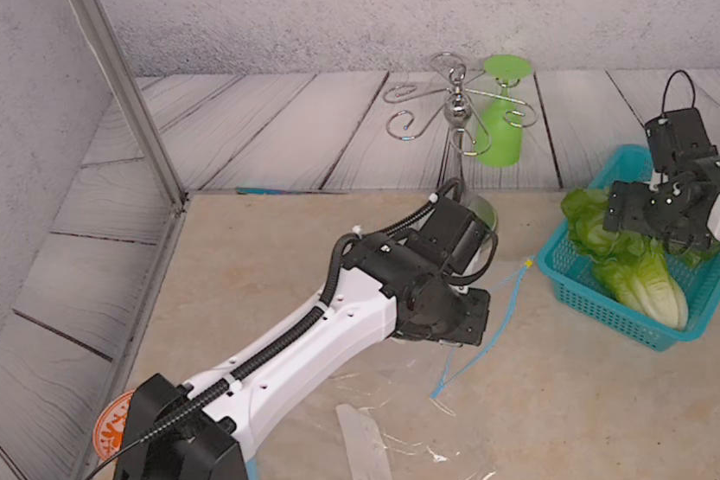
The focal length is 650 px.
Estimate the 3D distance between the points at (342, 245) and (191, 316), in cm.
58.2
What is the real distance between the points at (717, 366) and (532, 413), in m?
0.30
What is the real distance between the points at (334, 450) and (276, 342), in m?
0.45
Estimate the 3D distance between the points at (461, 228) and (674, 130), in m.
0.27
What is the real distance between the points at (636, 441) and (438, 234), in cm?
47.9
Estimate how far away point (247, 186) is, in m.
1.28
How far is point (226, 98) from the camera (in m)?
1.12
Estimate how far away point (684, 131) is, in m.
0.73
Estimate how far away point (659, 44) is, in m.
1.05
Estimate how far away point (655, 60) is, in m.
1.07
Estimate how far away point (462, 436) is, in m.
0.93
